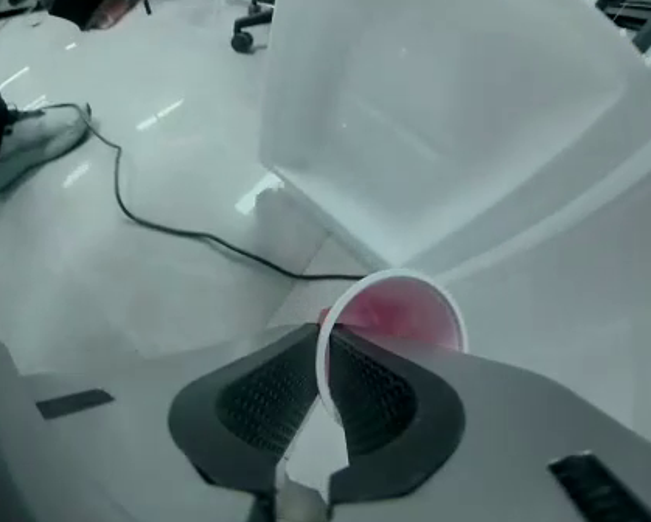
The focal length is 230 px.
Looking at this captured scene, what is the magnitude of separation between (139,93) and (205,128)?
22.9cm

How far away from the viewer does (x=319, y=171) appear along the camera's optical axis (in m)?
0.327

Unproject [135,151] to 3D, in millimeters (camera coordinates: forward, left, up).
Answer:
(354, 374, 194)

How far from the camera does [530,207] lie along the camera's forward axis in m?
0.159

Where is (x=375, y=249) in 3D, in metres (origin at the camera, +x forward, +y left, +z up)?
(0.345, -0.073, 0.016)

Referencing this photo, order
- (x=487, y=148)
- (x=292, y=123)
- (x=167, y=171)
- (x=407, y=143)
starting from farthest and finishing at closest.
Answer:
1. (x=167, y=171)
2. (x=292, y=123)
3. (x=407, y=143)
4. (x=487, y=148)

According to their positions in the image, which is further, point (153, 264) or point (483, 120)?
point (153, 264)

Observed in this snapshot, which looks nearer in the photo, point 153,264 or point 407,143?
point 407,143

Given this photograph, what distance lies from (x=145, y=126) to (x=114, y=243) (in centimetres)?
26.2

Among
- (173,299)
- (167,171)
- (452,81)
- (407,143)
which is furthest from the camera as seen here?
(167,171)

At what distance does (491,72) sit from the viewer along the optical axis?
0.399 feet

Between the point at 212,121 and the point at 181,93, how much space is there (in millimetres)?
138

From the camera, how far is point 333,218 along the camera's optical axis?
0.351m

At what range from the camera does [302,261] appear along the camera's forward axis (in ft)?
1.264

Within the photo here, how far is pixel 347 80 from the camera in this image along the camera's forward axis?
201 millimetres

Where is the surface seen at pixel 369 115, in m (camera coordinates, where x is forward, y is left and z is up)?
(0.221, -0.048, 0.156)

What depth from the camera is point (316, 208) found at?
371mm

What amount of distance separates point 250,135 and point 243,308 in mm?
341

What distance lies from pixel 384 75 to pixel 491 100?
0.103 meters

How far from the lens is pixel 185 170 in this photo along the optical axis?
374mm

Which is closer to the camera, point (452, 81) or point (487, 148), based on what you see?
point (452, 81)

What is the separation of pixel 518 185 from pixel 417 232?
5.62 inches

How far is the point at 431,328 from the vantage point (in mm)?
122
